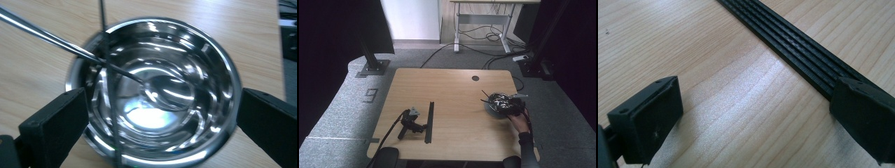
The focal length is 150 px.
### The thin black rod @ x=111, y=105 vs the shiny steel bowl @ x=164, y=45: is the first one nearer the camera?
yep

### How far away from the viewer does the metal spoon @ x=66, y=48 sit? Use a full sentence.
By my estimate, the metal spoon @ x=66, y=48 is 11.9 cm from the camera.

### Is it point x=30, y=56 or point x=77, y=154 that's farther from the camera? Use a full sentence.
In this photo, of point x=30, y=56 and point x=77, y=154, the more distant one is point x=30, y=56.

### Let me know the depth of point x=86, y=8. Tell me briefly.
The z-distance from the camera to point x=86, y=8 is 23.2 cm.

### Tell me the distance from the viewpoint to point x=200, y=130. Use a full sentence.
From the viewpoint of this photo, point x=200, y=130 is 12.1 cm away.

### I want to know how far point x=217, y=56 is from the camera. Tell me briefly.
The depth at point x=217, y=56 is 13.7 cm.

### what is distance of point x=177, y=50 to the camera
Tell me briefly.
In camera coordinates, point x=177, y=50 has a depth of 16.2 cm.

